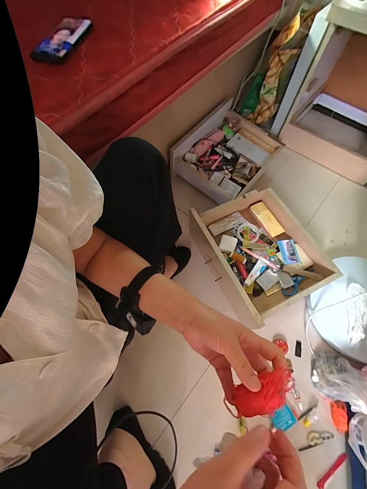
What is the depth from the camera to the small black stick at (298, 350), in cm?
64.9
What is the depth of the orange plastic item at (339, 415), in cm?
56.9
